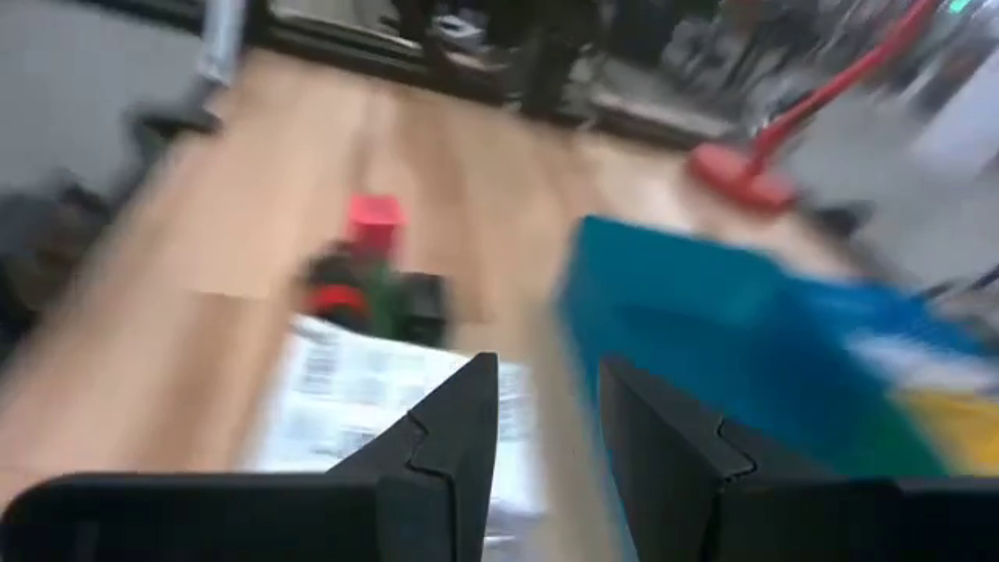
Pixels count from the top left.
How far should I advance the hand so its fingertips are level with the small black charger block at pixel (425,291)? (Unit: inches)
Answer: approx. 7.5 in
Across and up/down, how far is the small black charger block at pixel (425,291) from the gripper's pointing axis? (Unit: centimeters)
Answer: left by 5.8 cm, then down by 5.7 cm
